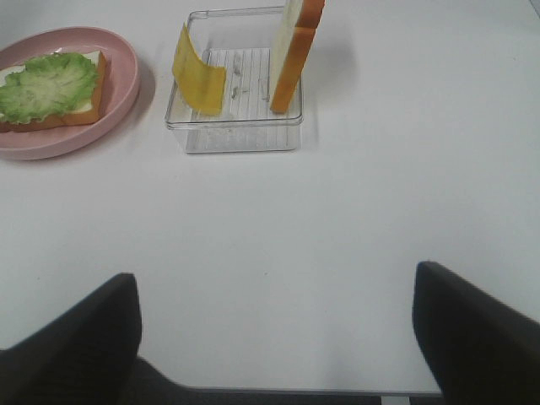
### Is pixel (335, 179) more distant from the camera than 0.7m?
no

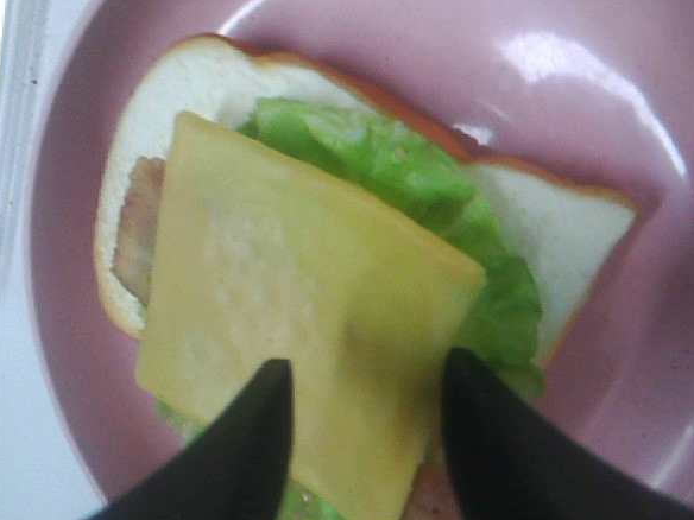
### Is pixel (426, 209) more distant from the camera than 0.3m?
no

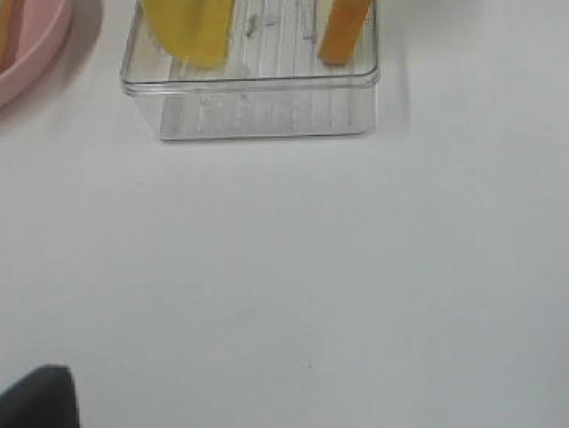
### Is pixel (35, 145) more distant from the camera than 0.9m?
no

